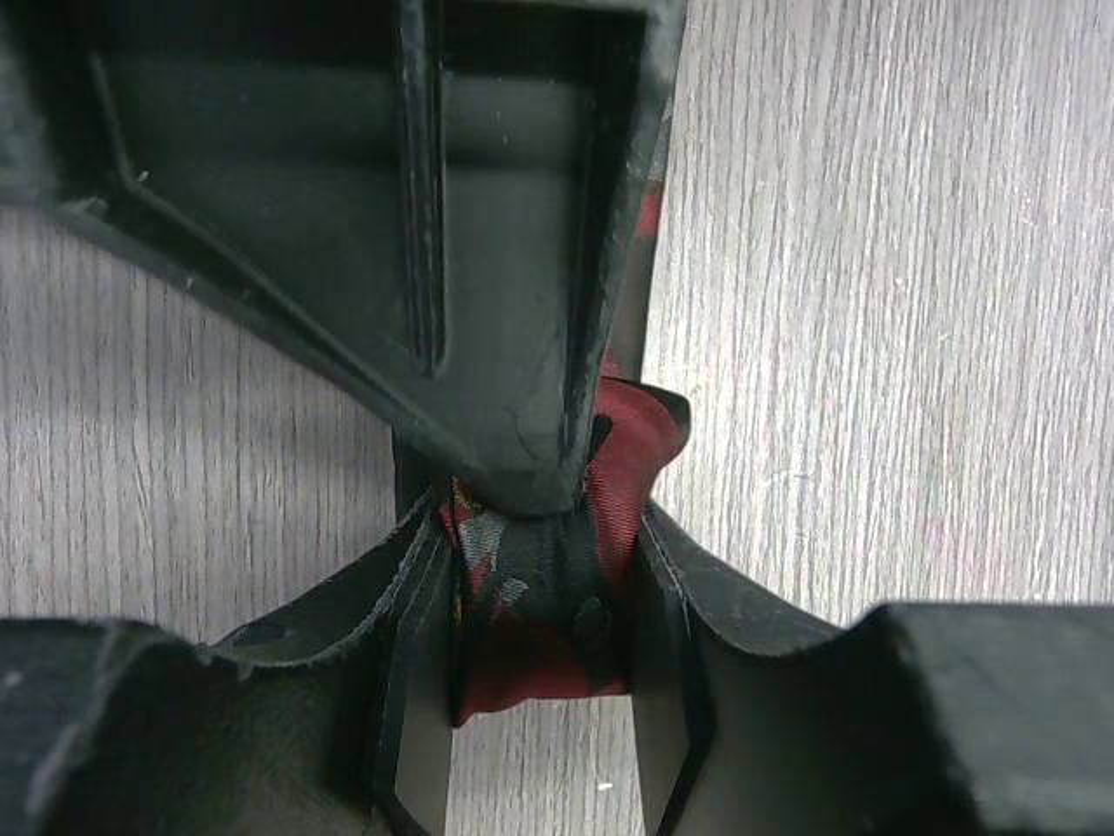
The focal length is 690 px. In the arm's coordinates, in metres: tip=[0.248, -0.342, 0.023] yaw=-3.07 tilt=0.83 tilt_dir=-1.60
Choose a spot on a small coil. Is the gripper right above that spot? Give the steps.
Small coil: pixel (542, 612)
Going straight down, the gripper lands at: (543, 505)
Error right in the image ≈ -0.004 m
Error up in the image ≈ -0.012 m
Image right, in the arm's axes = (cos(yaw), sin(yaw)) = (cos(-3.07), sin(-3.07)) = (-0.997, -0.072)
Image up, in the arm's axes = (-sin(yaw), cos(yaw)) = (0.072, -0.997)
Move = error right · image right + error up · image up = -0.004 · (-0.997, -0.072) + (-0.012) · (0.072, -0.997) = (0.003, 0.012) m
Target = tip + move = (0.248, -0.342) + (0.003, 0.012) = (0.251, -0.330) m
Distance to move = √(0.003² + 0.012²) = 0.012 m
Lined up (within 0.02 m)? 0.012 < 0.02, so yes
